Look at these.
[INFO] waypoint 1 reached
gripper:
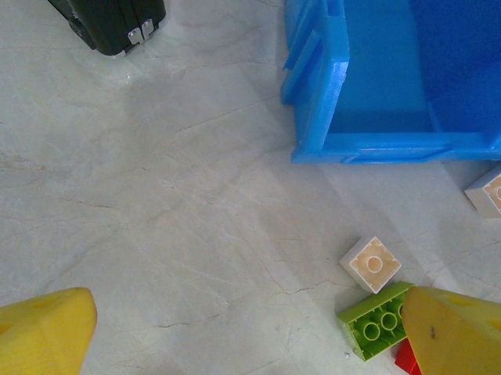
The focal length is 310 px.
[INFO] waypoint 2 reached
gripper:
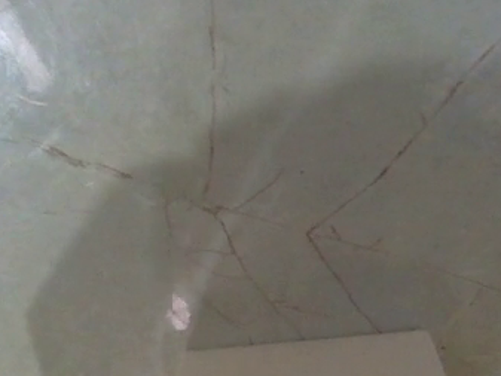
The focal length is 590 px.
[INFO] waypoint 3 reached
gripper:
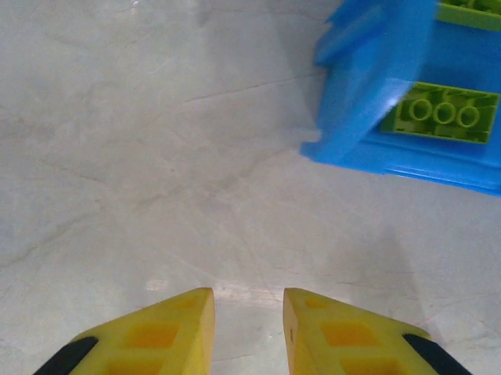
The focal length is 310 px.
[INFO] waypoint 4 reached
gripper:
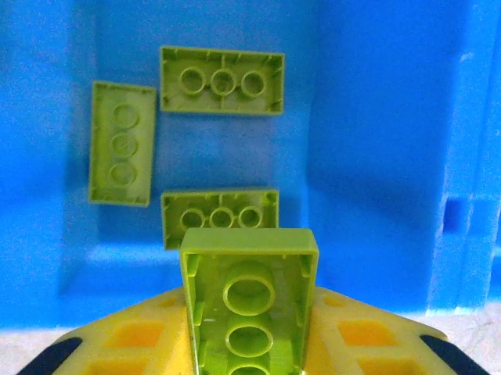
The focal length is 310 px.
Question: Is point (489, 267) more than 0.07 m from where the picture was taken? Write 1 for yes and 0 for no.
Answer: 1

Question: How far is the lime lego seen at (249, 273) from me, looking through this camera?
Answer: 0.07 m

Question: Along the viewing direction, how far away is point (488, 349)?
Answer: 0.25 m

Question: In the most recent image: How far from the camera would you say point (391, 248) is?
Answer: 0.12 m

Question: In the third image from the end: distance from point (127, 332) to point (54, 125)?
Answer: 0.03 m

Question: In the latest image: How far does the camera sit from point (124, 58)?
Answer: 0.17 m

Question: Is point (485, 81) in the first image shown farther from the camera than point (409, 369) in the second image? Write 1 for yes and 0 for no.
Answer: 1

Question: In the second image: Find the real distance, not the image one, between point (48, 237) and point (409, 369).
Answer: 0.05 m

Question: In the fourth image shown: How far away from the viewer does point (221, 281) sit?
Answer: 0.08 m

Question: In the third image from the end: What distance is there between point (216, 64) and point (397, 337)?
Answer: 0.05 m

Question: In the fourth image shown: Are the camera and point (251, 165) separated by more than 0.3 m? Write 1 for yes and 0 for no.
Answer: 0

